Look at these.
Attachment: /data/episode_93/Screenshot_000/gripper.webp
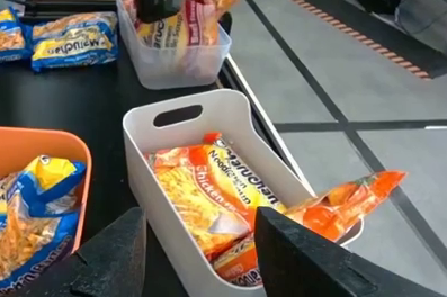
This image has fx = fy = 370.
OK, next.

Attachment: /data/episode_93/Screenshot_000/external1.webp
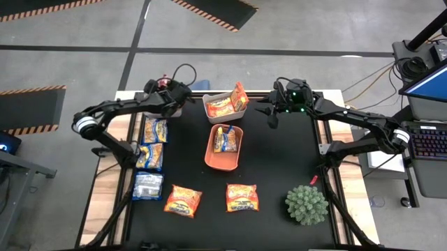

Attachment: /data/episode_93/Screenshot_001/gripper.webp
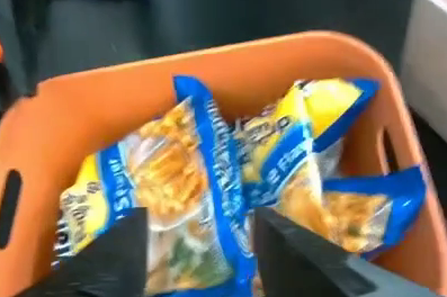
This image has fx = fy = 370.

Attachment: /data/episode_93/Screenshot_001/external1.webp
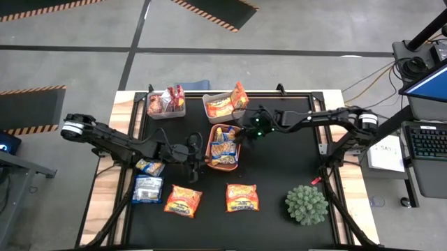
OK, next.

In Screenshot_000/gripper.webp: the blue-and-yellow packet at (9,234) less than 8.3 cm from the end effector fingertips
Nope
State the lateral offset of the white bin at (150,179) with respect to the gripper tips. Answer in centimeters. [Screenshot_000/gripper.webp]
3.0 cm to the left
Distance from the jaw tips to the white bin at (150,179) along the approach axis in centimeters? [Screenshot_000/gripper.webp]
18.1 cm
